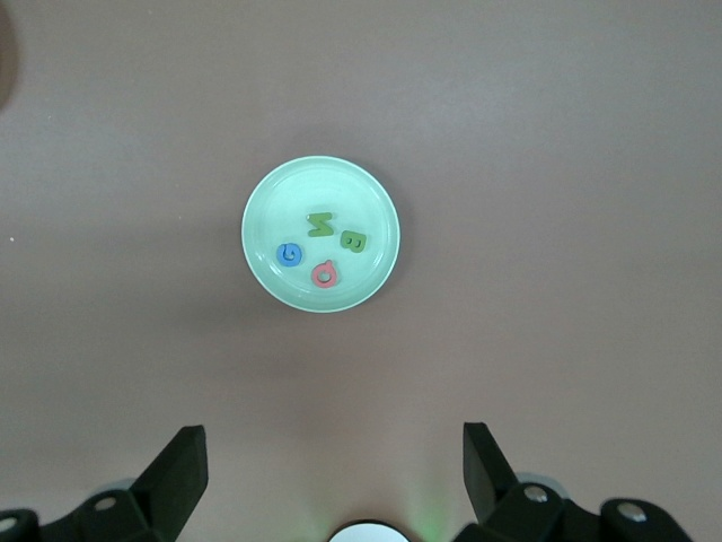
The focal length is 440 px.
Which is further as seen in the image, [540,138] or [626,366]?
[626,366]

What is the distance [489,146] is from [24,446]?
81.6 centimetres

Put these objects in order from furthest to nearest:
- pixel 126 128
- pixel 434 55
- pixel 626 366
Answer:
pixel 626 366, pixel 126 128, pixel 434 55

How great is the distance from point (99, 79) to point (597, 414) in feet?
2.615

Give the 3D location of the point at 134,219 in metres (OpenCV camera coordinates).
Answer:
(-0.302, -0.070, 0.573)

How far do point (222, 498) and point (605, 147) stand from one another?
0.741 meters

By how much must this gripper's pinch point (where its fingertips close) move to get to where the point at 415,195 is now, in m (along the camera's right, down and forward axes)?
(0.076, -0.157, 0.388)

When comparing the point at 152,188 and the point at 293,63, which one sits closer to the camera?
the point at 293,63

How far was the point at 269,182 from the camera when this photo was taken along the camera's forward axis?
535 mm

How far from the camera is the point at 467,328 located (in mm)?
594

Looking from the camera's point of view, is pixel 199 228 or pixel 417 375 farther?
pixel 417 375

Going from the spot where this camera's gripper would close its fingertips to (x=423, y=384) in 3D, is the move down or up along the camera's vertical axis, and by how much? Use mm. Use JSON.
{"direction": "down", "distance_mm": 98}

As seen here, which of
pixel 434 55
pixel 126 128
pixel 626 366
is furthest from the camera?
pixel 626 366

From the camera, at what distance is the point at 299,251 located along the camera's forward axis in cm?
56.9

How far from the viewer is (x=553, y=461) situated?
64.2 cm

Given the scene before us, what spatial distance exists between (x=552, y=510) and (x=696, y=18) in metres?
0.616

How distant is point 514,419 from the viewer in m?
0.627

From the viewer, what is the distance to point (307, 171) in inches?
21.36

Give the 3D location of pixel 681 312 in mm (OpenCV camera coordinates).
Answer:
(424, 52, 576)

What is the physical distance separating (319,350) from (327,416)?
0.342 feet

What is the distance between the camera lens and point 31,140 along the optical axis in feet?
1.811

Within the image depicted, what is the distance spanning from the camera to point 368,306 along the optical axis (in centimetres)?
59.2

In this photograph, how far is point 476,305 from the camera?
0.585 meters

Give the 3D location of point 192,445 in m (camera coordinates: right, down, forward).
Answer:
(-0.054, 0.054, 0.136)

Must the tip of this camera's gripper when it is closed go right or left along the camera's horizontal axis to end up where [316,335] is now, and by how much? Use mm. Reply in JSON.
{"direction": "left", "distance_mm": 55}

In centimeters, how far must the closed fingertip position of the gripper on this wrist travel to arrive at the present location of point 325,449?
53.2

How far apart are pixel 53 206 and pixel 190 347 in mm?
258
